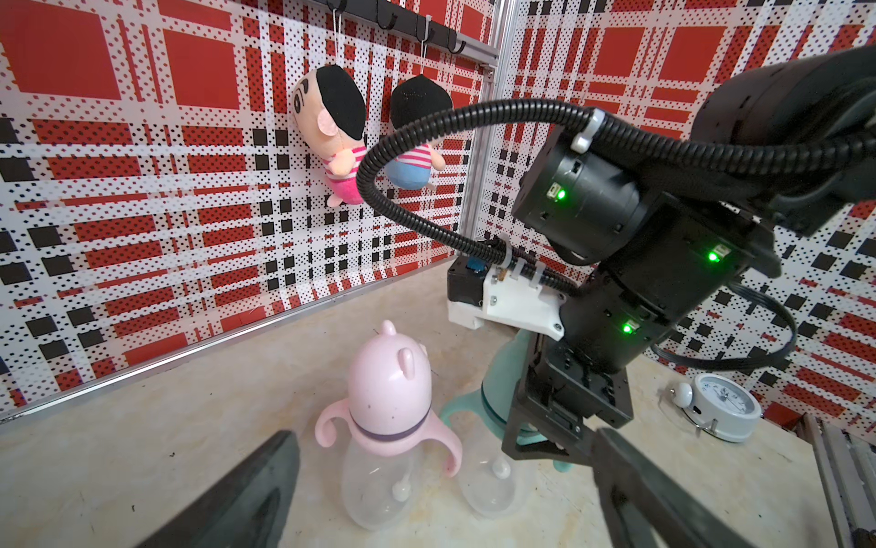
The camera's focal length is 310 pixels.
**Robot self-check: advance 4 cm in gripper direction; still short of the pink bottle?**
yes

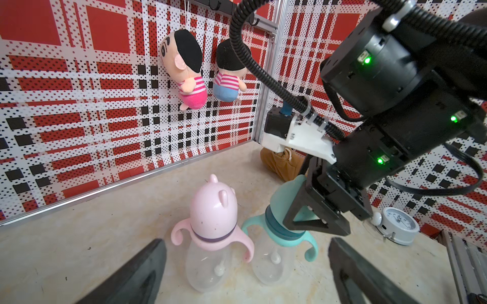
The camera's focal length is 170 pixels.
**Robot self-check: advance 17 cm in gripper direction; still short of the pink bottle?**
no

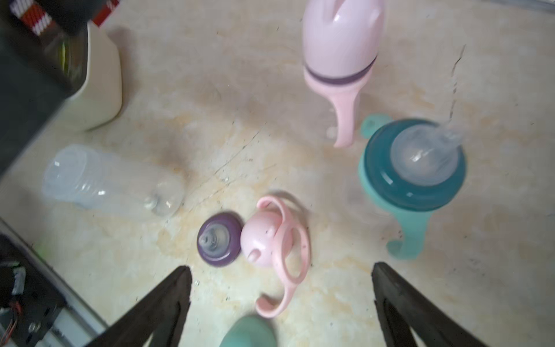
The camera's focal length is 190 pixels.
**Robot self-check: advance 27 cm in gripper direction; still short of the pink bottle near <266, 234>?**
no

